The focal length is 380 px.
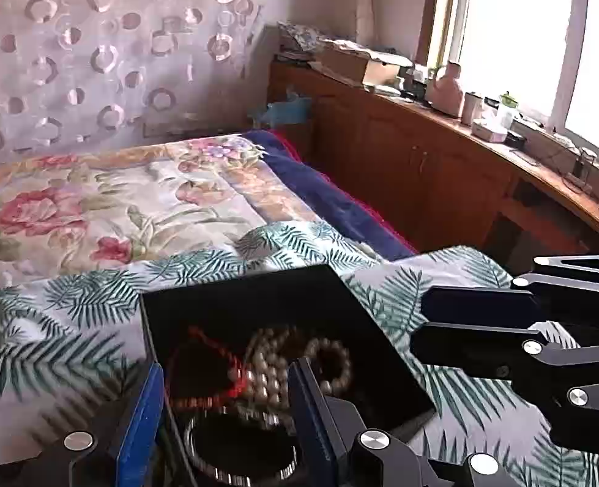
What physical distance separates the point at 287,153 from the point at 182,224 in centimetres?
61.3

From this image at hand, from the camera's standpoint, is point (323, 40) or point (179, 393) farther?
point (323, 40)

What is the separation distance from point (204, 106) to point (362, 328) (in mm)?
1989

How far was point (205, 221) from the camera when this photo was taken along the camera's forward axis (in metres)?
0.898

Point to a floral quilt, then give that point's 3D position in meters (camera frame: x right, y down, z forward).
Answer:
(57, 220), at (-0.586, -0.067, 0.785)

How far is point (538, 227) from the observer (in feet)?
3.624

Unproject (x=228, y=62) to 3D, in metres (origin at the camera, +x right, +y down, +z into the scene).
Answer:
(-0.351, -1.011, 1.892)

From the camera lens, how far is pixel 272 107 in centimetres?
173.5

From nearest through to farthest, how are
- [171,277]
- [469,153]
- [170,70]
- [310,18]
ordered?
[171,277] → [469,153] → [170,70] → [310,18]

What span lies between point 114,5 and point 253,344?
1.871 m

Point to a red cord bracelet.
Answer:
(209,366)

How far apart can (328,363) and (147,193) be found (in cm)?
89.5

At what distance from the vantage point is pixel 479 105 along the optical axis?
1.394 metres

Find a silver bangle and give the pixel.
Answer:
[240,456]

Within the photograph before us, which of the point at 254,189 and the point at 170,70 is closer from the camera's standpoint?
the point at 254,189

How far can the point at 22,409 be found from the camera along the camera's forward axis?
0.546 ft

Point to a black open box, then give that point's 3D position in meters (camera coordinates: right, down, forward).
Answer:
(381,348), at (0.049, 0.060, 0.211)

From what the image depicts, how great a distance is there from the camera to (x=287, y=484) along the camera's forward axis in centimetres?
12.8

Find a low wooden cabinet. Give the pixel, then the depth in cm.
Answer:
[441,152], 136.7 cm

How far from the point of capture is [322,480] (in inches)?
2.78

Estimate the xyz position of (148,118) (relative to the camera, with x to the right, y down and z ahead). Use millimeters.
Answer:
(-780, -688, 1825)

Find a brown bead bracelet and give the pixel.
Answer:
(328, 358)

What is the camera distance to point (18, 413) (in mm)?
164
